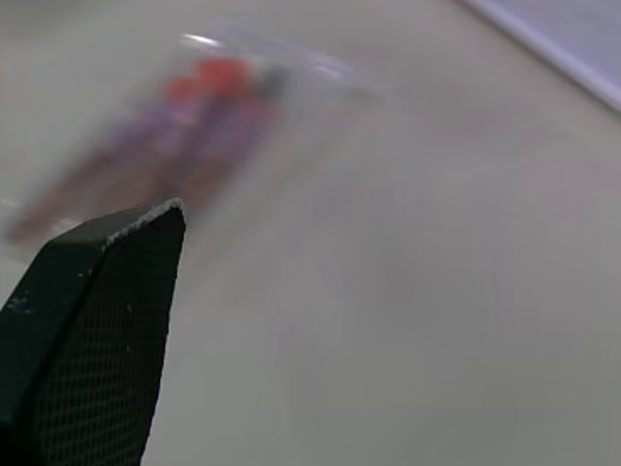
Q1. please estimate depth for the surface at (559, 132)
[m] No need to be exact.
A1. It's roughly 0.27 meters from the lens.

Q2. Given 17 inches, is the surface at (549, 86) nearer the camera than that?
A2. Yes

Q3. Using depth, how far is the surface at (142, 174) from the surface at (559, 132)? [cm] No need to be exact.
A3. Around 17 centimeters, point to point.

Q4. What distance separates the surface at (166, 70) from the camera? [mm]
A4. Roughly 298 millimeters.

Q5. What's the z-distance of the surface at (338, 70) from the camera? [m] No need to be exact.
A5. About 0.29 meters.

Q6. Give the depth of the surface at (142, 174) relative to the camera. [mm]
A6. Close to 266 millimeters.

